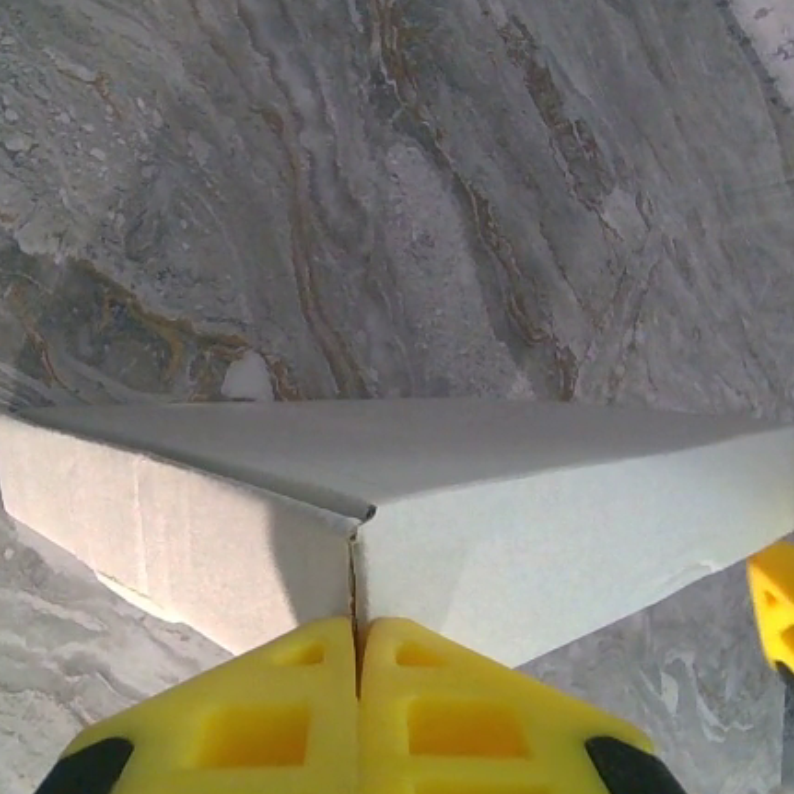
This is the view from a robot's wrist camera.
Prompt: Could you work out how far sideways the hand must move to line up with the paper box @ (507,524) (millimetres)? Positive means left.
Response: -24

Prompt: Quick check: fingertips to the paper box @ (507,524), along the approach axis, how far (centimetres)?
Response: 2.6

